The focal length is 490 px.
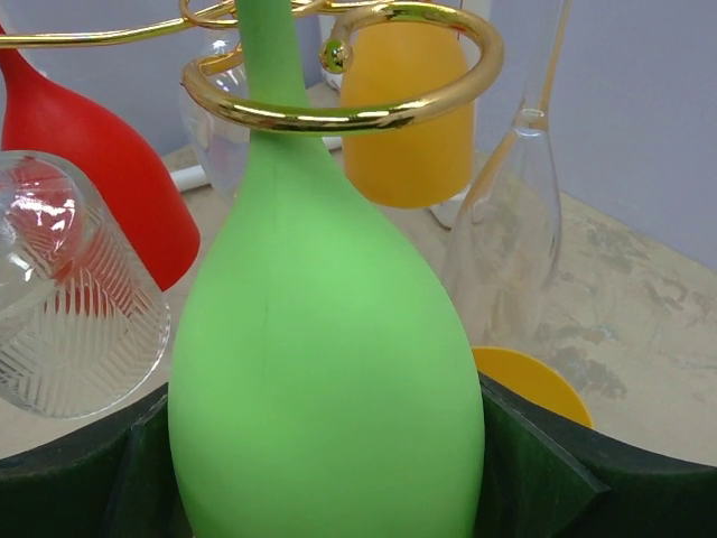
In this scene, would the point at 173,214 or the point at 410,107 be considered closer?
the point at 410,107

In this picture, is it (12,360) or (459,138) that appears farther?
(459,138)

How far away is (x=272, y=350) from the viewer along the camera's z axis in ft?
0.256

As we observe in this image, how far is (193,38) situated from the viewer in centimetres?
63.1

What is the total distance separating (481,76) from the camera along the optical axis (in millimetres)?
92

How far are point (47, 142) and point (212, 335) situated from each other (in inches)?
7.06

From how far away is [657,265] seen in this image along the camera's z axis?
1.611 feet

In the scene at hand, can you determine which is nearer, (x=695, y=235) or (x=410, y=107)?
(x=410, y=107)

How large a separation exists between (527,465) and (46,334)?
0.135 meters

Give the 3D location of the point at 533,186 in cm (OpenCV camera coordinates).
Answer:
(7.6, -3.6, 21.3)

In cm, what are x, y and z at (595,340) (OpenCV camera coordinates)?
(20.9, 6.3, 43.5)

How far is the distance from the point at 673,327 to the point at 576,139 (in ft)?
0.709

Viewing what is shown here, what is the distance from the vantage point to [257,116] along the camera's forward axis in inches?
3.06

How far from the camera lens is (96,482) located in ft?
0.232

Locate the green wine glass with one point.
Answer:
[327,370]

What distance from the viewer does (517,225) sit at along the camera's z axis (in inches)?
9.10

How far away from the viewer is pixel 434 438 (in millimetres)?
85

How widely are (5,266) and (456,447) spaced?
12.4 centimetres
